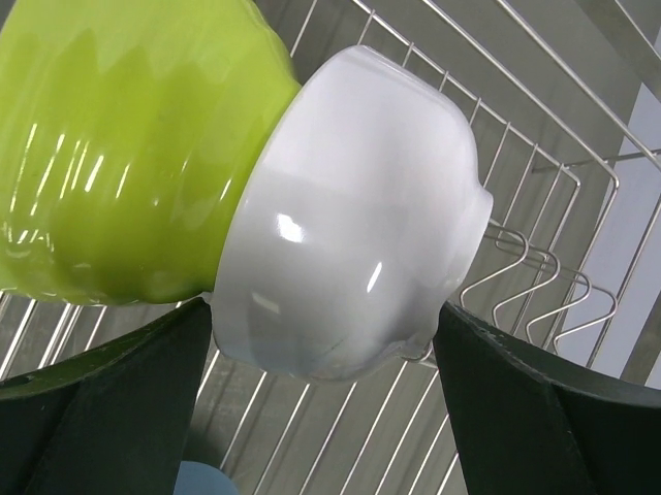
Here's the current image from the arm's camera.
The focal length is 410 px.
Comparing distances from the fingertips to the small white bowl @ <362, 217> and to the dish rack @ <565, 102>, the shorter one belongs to the small white bowl.
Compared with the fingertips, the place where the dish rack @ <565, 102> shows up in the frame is higher.
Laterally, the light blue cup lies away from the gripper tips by 7 centimetres to the left.
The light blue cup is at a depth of 21 centimetres.
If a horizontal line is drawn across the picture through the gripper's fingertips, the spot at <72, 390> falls below it.
